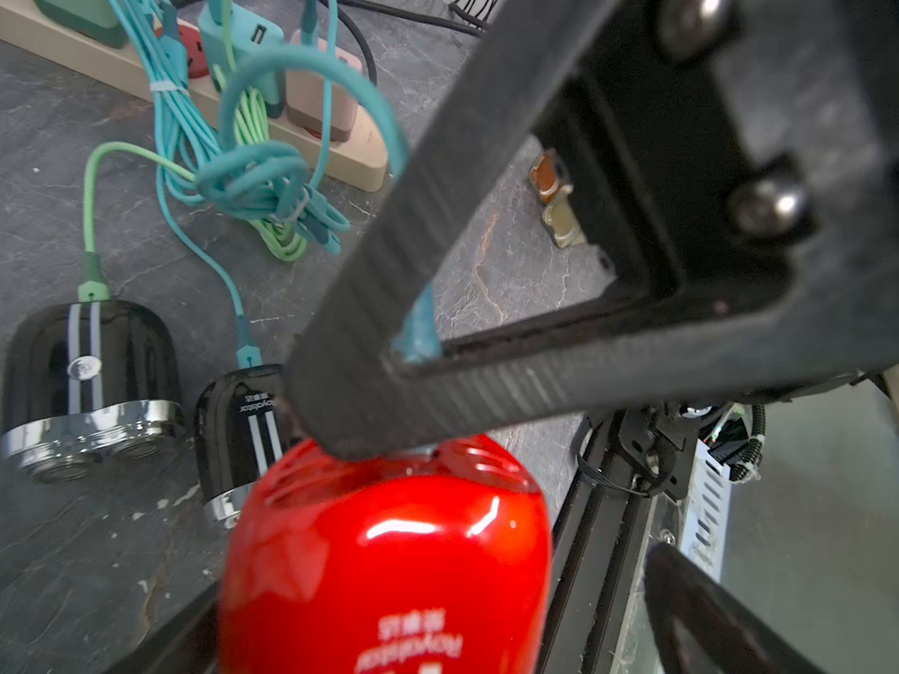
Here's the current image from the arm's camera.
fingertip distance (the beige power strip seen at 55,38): 13.9 in.
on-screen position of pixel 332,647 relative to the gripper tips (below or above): Below.
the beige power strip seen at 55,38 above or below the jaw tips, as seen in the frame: Above.
